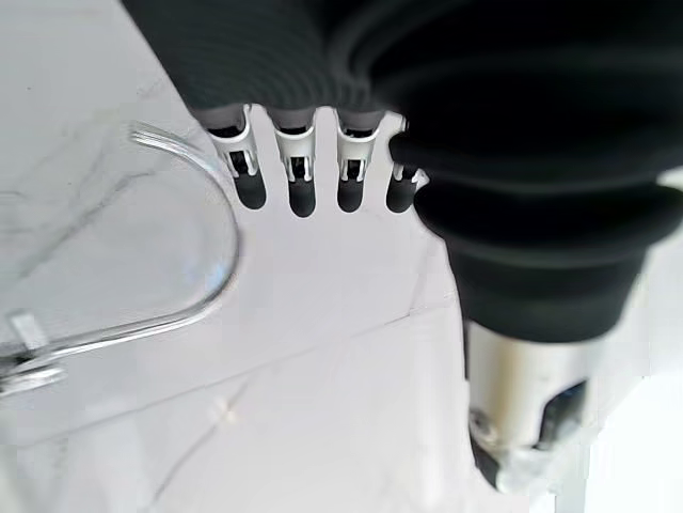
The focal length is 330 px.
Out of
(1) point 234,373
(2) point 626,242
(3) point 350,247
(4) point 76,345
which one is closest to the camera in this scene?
(2) point 626,242

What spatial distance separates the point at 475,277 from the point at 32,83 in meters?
0.550

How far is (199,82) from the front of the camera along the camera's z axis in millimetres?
75

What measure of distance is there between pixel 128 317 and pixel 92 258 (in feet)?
0.296

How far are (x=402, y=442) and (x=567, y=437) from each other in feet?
2.659

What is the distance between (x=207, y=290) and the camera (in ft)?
1.681

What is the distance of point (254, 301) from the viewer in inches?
21.78

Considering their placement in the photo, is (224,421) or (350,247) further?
(350,247)

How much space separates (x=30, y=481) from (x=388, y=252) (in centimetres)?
64.7

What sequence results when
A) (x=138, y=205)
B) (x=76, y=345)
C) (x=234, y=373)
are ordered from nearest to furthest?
(x=76, y=345), (x=138, y=205), (x=234, y=373)

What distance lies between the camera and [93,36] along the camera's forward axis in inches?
16.09

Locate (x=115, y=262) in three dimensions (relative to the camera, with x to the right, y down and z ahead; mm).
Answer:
(-309, -17, 444)

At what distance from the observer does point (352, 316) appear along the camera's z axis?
0.666 m

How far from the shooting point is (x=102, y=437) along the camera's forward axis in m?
0.455

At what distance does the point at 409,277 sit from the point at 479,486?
718 millimetres

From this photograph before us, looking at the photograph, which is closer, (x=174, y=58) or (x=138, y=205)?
(x=174, y=58)

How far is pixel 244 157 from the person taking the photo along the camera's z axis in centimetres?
13.4

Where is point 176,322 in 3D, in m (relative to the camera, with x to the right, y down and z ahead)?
(-0.217, 0.060, 0.421)

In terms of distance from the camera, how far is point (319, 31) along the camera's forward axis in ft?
0.186

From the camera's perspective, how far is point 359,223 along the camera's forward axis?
654 mm

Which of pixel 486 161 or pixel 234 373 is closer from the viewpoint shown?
pixel 486 161

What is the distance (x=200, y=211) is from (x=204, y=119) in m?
0.437

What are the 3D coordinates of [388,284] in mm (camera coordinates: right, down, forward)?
(88, 21, 710)
